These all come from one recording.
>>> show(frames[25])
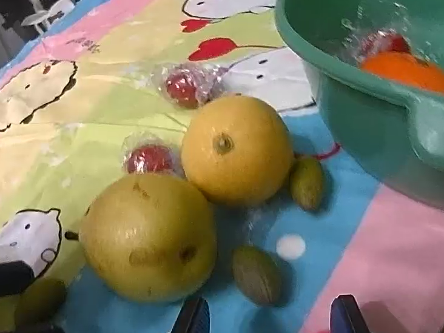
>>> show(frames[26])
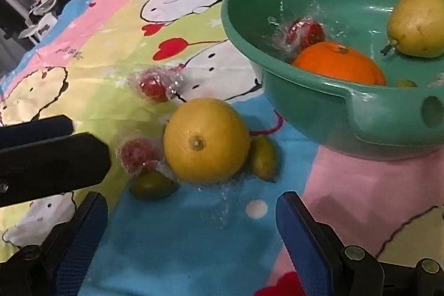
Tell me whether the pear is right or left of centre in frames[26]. Right.
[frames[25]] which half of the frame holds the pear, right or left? Left.
